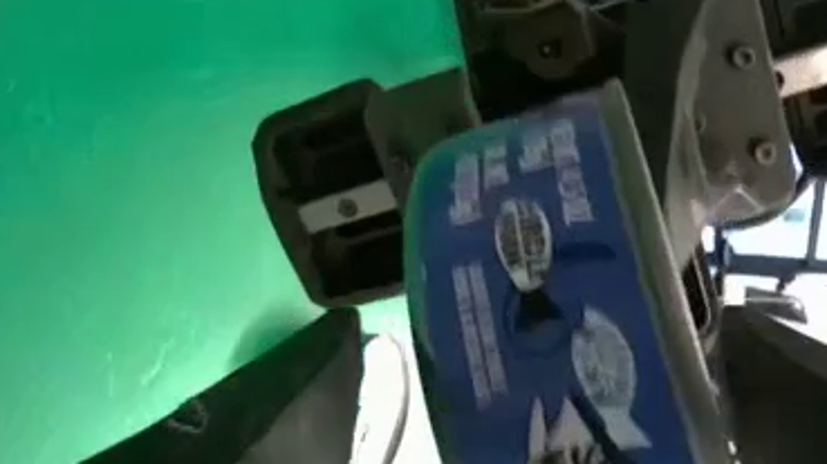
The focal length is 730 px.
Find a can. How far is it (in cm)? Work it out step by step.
Pixel: (577, 420)
Opposite edges: (436, 427), (699, 346)
Size in the image = sqrt((699 - 436)^2 + (427 - 346)^2) = 275 px
True size ≈ 3.4 cm
Depth = focal length * true size / size in the image = 730 * 3.4 / 275 = 9.0 cm
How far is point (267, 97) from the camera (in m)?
0.35
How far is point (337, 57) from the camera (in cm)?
41.1
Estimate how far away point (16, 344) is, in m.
0.23
